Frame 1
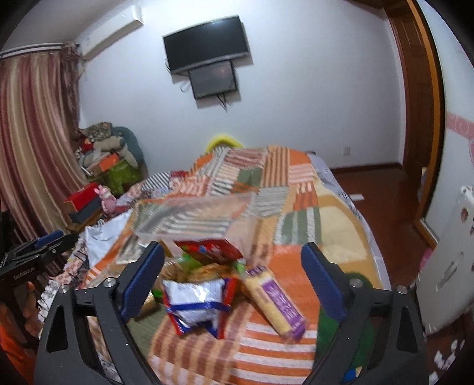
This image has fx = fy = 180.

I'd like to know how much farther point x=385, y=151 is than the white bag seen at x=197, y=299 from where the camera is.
1.30 meters
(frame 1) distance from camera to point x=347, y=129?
1.47 meters
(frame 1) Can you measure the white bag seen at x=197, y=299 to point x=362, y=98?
2.05 meters
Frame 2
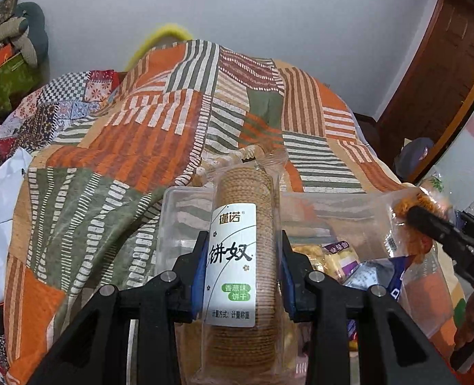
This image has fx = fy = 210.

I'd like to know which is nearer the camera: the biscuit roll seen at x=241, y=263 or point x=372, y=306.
Point x=372, y=306
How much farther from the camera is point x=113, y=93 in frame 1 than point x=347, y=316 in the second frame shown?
1.41 meters
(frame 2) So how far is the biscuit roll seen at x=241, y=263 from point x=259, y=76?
0.55 meters
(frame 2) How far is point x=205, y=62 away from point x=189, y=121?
0.18 meters
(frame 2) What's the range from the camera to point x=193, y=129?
0.35 meters
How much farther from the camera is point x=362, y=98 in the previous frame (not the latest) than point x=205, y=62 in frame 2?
0.86 meters
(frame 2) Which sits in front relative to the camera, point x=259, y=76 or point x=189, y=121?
Point x=189, y=121
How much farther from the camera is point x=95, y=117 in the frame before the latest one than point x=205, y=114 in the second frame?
1.26 meters
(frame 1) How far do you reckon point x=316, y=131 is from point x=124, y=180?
1.92 meters
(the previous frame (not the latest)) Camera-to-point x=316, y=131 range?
1.54 meters
